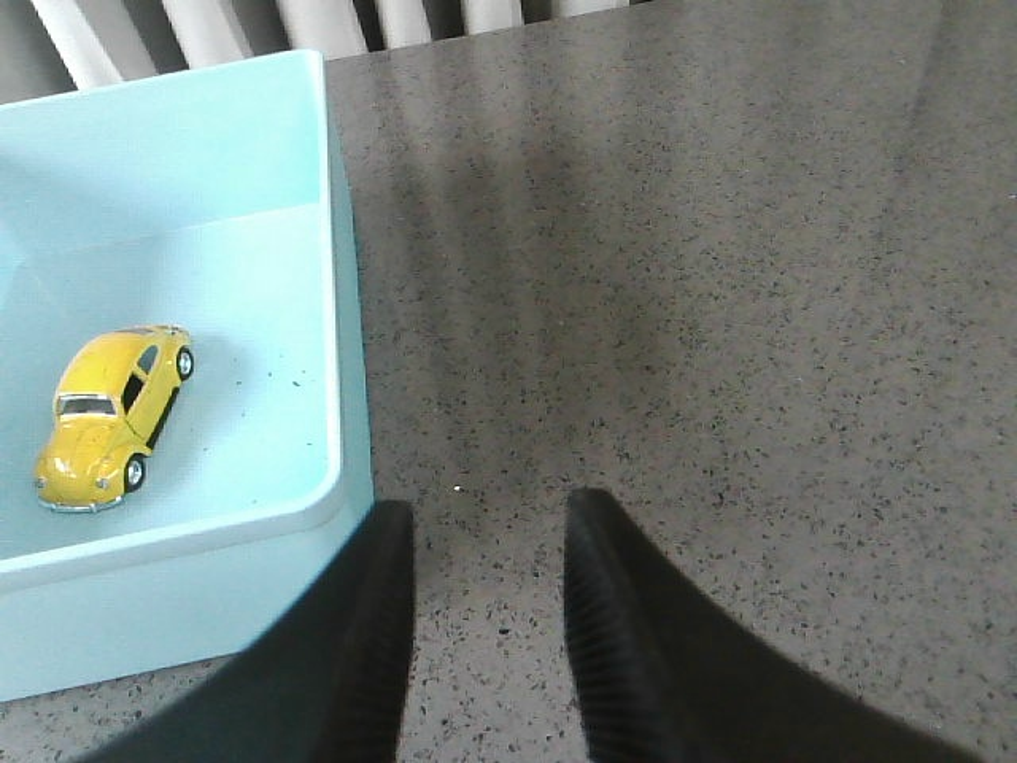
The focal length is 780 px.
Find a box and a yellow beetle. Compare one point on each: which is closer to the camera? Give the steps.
Box: pixel (181, 197), depth ~ 50.7 cm
Yellow beetle: pixel (118, 388), depth ~ 37.4 cm
Compare the depths: 37.4 < 50.7
Closer: yellow beetle
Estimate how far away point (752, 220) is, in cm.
46.5
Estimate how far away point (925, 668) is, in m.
0.286
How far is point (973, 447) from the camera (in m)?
0.345
